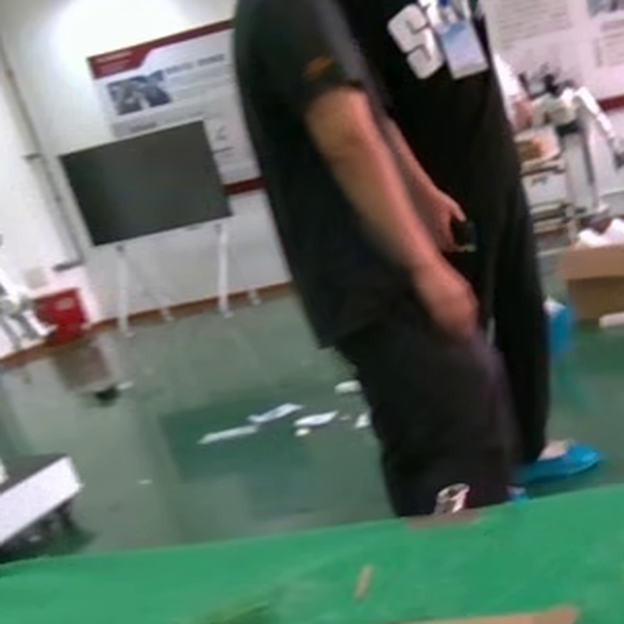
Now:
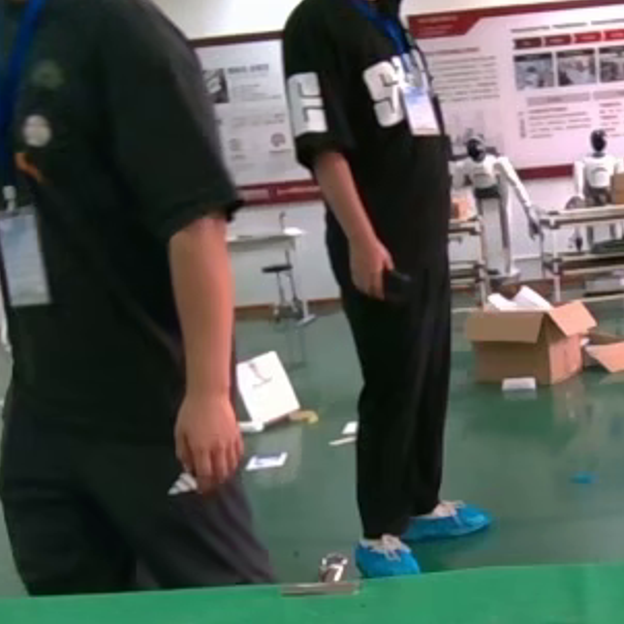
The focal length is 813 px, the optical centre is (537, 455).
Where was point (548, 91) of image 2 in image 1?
[623, 14]
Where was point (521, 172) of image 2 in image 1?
[602, 103]
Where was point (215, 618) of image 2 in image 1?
[342, 554]
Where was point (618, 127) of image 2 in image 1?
out of view
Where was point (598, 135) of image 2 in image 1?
out of view
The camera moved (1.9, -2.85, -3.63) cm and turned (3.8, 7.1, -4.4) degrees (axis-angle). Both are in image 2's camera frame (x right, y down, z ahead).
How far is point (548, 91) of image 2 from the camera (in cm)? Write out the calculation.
Same point in image 1: (623, 14)
Lens distortion: small
Without the rotation = (623, 14) rotated by (-3.8, -7.1, 4.4) degrees = (551, 88)
Parallax in x = 551 − 548 = 3 px, too small to triangulate
Estimated depth ≈ 576.0 cm
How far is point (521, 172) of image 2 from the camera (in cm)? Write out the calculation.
Same point in image 1: (602, 103)
Lens distortion: small
Without the rotation = (602, 103) rotated by (-3.8, -7.1, 4.4) degrees = (525, 169)
Parallax in x = 525 − 521 = 4 px, too small to triangulate
Estimated depth ≈ 593.8 cm
